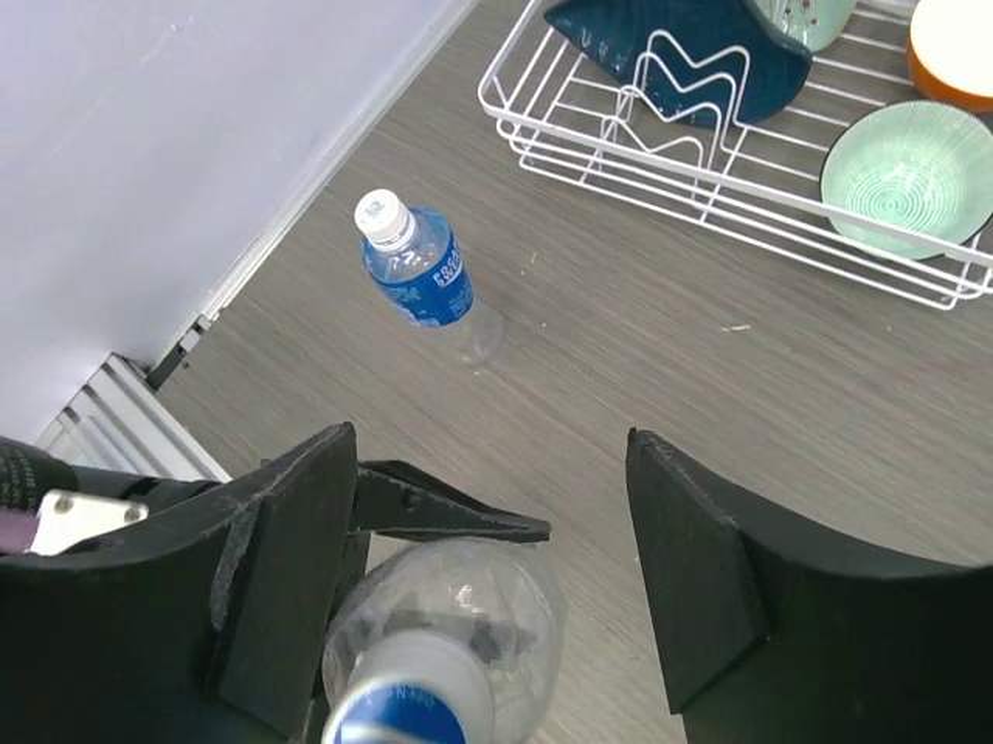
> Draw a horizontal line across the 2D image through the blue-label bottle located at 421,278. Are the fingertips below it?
yes
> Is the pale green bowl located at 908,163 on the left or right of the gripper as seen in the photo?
right
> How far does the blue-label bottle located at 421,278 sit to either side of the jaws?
left: 1.9 in
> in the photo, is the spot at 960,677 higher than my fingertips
no
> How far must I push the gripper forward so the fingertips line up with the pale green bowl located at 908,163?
12.3 in
